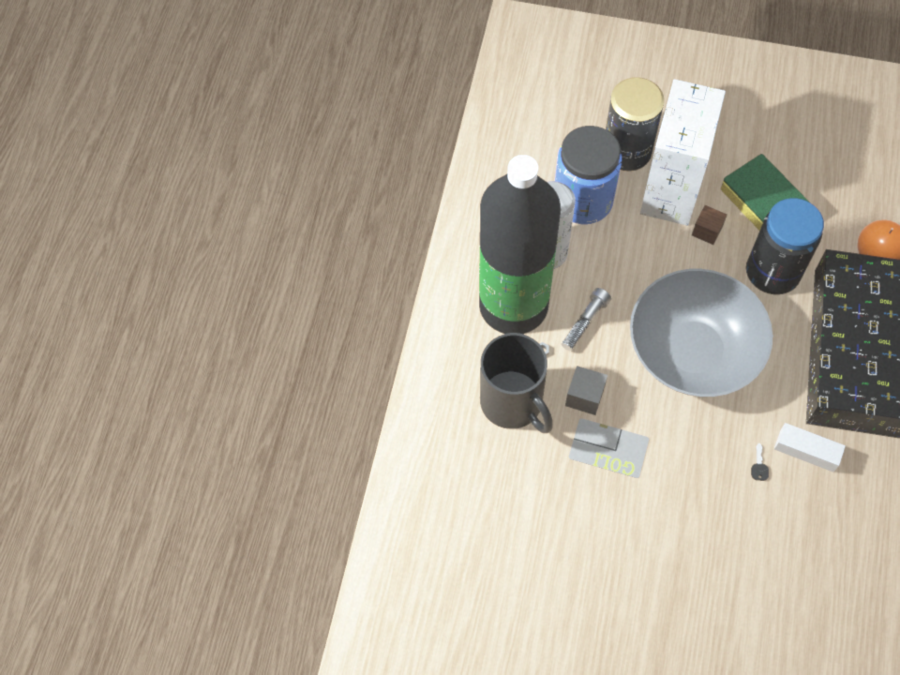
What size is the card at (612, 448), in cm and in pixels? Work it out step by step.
Real span: about 8.5 cm
Endpoints: (573, 438), (643, 457)
Span in the image = sqrt((643 - 573)^2 + (457 - 438)^2) = 73 px
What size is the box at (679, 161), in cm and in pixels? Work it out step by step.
Real span: about 17.9 cm
Endpoints: (665, 219), (699, 86)
Span in the image = sqrt((699 - 665)^2 + (219 - 86)^2) = 137 px
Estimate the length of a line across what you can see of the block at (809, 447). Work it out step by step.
Real span: about 7.4 cm
Endpoints: (779, 436), (840, 459)
Span in the image = sqrt((840 - 779)^2 + (459 - 436)^2) = 65 px
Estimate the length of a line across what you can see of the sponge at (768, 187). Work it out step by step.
Real span: about 7.4 cm
Endpoints: (742, 213), (783, 174)
Span in the image = sqrt((783 - 742)^2 + (213 - 174)^2) = 57 px
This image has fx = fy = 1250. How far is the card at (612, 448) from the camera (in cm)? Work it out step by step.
Depth = focal length * real span / span in the image = 1250 * 8.5 / 73 = 145.5 cm
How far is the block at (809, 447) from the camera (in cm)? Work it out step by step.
Depth = focal length * real span / span in the image = 1250 * 7.4 / 65 = 142.3 cm
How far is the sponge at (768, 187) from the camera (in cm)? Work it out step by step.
Depth = focal length * real span / span in the image = 1250 * 7.4 / 57 = 162.3 cm
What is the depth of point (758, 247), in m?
1.506
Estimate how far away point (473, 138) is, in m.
1.672
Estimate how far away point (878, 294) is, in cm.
149.9
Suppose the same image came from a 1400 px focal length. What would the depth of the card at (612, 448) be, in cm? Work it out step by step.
Depth = focal length * real span / span in the image = 1400 * 8.5 / 73 = 163.0 cm
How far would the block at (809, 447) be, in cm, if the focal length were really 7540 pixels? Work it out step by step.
Depth = focal length * real span / span in the image = 7540 * 7.4 / 65 = 858.4 cm
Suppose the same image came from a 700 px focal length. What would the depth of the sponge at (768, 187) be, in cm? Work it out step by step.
Depth = focal length * real span / span in the image = 700 * 7.4 / 57 = 90.9 cm
